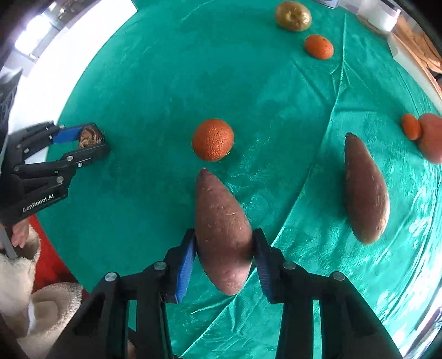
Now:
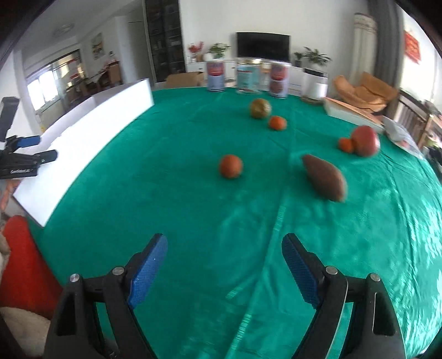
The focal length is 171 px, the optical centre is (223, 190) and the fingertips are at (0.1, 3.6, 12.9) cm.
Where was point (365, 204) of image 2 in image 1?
[393, 238]
